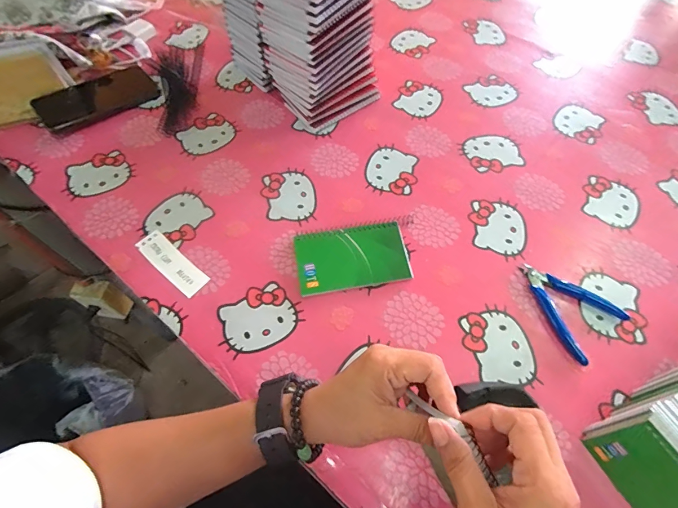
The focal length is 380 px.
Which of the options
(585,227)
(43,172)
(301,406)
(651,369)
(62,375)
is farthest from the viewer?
(62,375)

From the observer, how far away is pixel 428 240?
47.5cm

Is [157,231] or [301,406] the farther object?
[157,231]

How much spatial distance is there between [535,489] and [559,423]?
0.665 ft

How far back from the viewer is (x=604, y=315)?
0.417 m

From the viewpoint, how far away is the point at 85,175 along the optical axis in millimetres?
535

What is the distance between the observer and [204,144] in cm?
56.3

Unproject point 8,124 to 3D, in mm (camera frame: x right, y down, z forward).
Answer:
(-482, -190, 583)

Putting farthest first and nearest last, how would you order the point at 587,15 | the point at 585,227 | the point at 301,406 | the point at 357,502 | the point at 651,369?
1. the point at 587,15
2. the point at 585,227
3. the point at 651,369
4. the point at 357,502
5. the point at 301,406

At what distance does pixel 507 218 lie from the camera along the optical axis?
486 millimetres

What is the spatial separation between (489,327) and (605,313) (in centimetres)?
13.7

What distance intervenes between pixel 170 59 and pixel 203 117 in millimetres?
151

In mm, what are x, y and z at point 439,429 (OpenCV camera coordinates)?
(65, 112, 239)

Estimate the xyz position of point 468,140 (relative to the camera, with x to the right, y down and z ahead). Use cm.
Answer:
(19.4, -16.9, 55.7)

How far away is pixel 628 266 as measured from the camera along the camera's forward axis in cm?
44.7

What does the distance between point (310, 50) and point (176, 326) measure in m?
0.367

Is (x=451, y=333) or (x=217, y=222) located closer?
(x=451, y=333)

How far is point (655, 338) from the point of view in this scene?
1.318 feet

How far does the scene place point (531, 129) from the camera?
566 millimetres

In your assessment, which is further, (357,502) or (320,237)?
(320,237)

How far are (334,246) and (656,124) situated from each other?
1.802 feet

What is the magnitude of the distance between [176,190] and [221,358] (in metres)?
0.243

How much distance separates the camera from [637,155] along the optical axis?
0.536 metres
